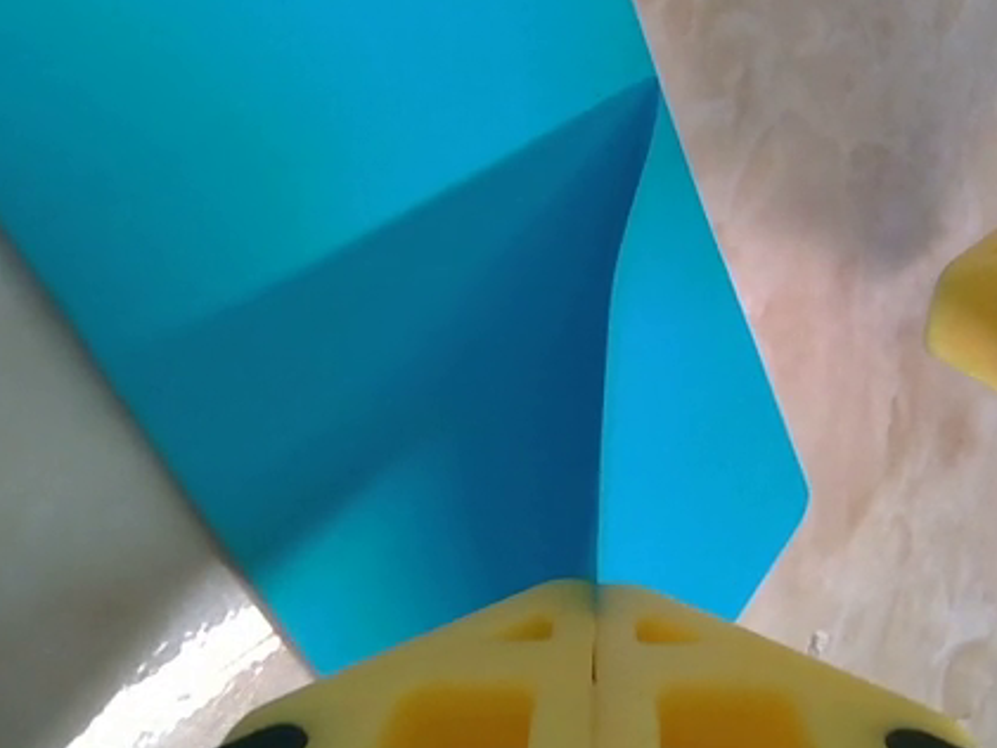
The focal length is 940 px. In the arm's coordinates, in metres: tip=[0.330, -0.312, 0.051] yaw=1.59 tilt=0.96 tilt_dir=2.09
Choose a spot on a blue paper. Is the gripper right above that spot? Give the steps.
Blue paper: pixel (249, 3)
Spot straight below the gripper: (385, 557)
Error right in the image ≈ -0.018 m
Error up in the image ≈ 0.063 m
Image right, in the arm's axes = (cos(yaw), sin(yaw)) = (cos(1.59), sin(1.59)) = (-0.019, 1.000)
Image up, in the arm's axes = (-sin(yaw), cos(yaw)) = (-1.000, -0.019)
Move = error right * image right + error up * image up = -0.018 * (-0.019, 1.000) + 0.063 * (-1.000, -0.019) = (-0.063, -0.019) m
Goal = tip + move = (0.330, -0.312) + (-0.063, -0.019) = (0.267, -0.331) m
Distance to move = sqrt((-0.063)^2 + (-0.019)^2) = 0.066 m
Lined up (within 0.02 m)? 0.066 >= 0.02, so no
